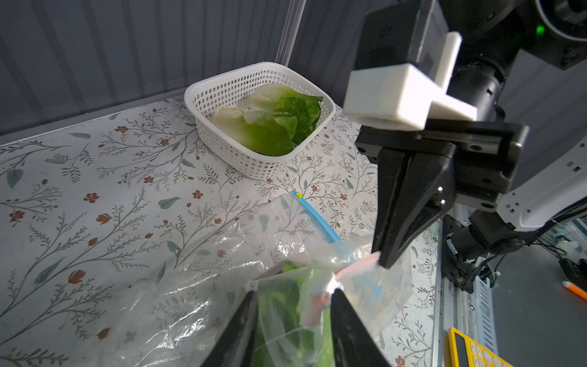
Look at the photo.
Any idea how far the point at (222, 165) is from the point at (200, 24)? Give it in centimetres. Roughly is fine. Number only. 33
Identify the one closer to the camera: the point at (423, 227) or the point at (121, 185). point at (423, 227)
How far apart are the point at (349, 108) and the point at (231, 40) in real space, point to point? Give it in centimetres. Roughly is fine. Number only. 63
Estimate the camera's range to the point at (231, 40). Give it in centimetres. Roughly is fine. Number only. 59
What depth would a depth sensor at the camera report for the point at (349, 108)? Give it in centimetres. Roughly is fine. Number only. 10
Camera-to-point at (73, 69) range? Give it in centimetres. Roughly is fine. Number only. 35
Looking at this photo, what's the depth of the point at (200, 24)? Give it in centimetres. Roughly is fine. Number only. 49
Estimate how far from the lens the point at (222, 165) is. Give it in centimetres. Roughly is fine. Number only. 42
